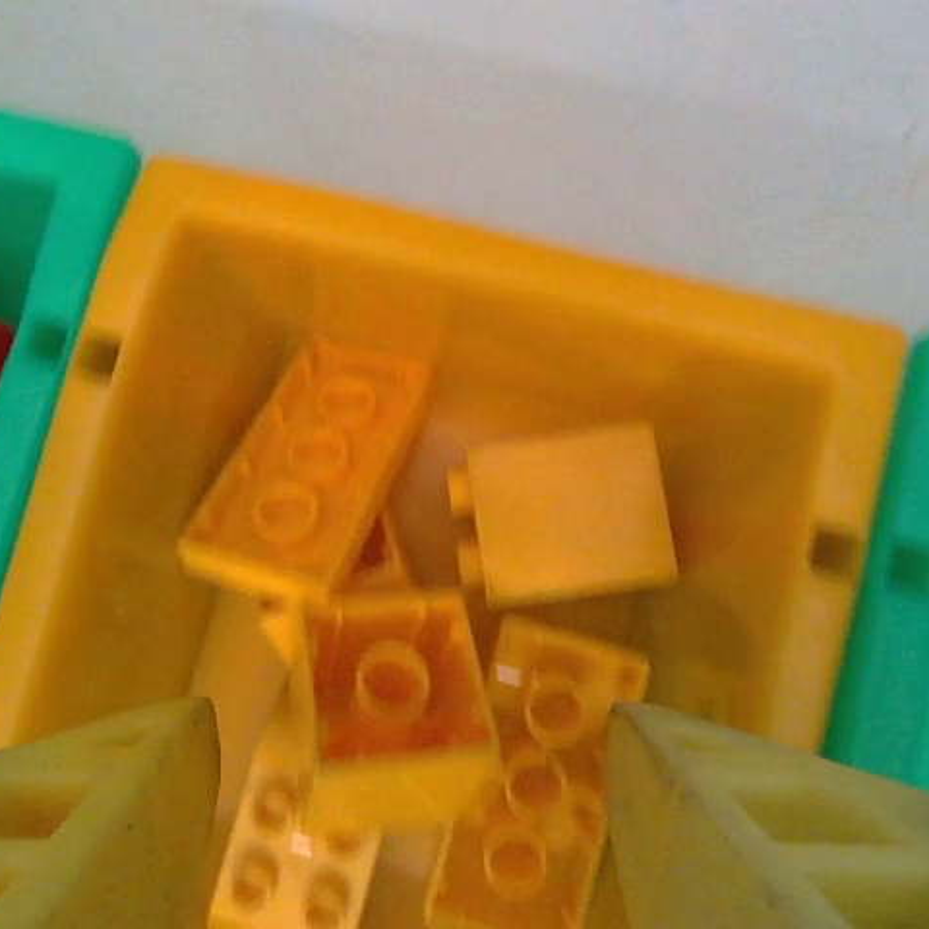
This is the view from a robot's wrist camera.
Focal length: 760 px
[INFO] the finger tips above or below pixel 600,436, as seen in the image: below
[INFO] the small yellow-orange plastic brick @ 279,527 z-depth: 149 mm
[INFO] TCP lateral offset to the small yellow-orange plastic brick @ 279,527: left 26 mm
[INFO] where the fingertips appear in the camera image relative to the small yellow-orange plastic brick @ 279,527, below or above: below
